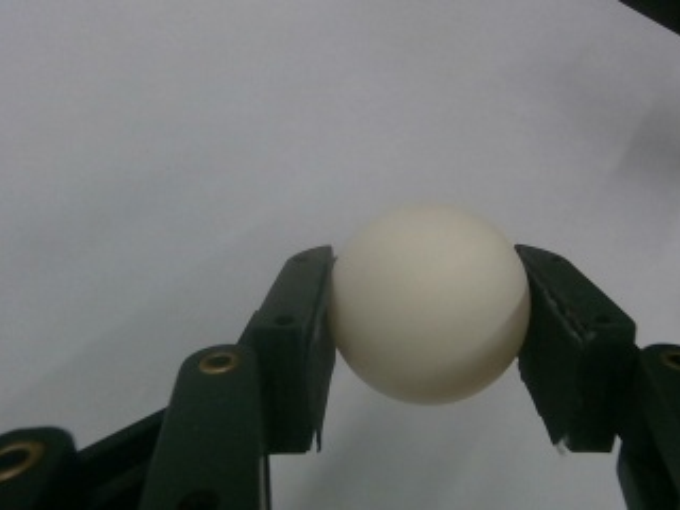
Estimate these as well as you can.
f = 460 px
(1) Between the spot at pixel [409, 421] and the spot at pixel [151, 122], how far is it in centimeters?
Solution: around 17.1 centimetres
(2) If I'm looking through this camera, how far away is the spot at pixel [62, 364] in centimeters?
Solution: around 15.2 centimetres
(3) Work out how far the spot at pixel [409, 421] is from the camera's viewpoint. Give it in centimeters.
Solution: around 16.1 centimetres
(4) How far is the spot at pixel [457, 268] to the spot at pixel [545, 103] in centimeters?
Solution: around 26.7 centimetres
